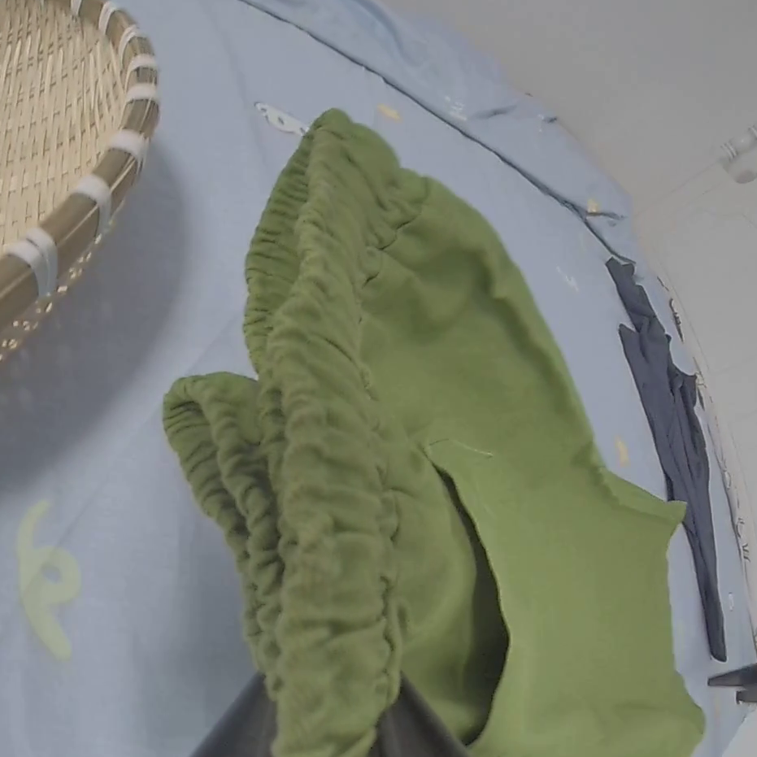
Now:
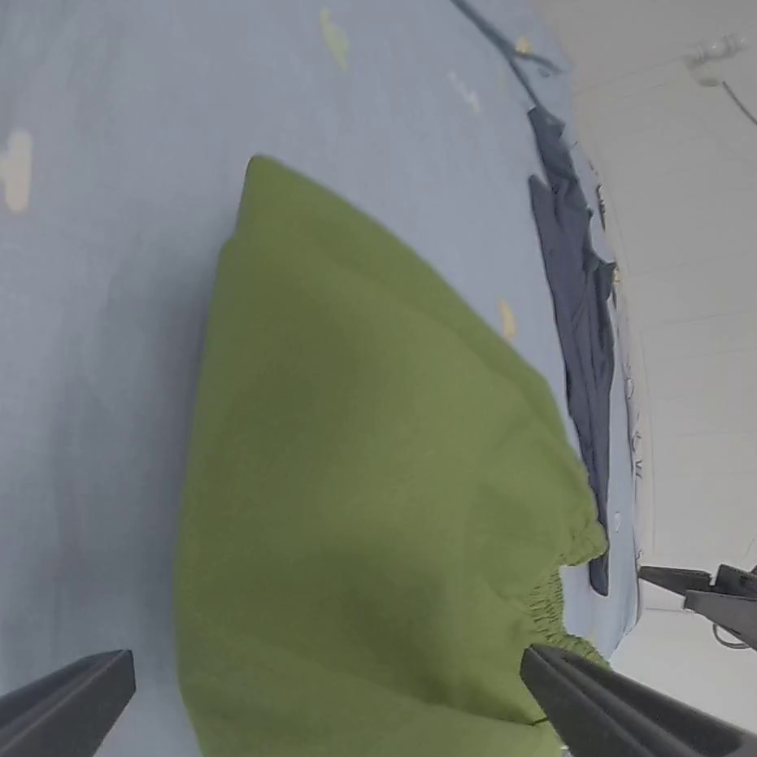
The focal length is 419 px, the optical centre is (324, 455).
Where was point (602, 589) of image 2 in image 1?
[721, 657]
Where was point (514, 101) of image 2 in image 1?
[595, 258]
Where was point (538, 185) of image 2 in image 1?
[626, 331]
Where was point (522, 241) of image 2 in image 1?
[623, 386]
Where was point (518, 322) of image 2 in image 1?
[630, 452]
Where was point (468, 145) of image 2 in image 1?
[579, 326]
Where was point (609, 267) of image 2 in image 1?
[692, 378]
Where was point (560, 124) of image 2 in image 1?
[632, 263]
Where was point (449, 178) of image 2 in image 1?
[574, 360]
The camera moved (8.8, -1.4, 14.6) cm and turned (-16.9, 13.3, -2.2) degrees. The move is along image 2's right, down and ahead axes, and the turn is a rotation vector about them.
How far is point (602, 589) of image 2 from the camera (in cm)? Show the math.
In image 1: (721, 657)
Lens distortion: too large to triangulate
Depth by eye ≈ 45.7 cm
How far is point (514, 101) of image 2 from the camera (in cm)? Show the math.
In image 1: (595, 258)
Lens distortion: too large to triangulate
Depth by eye ≈ 45.1 cm
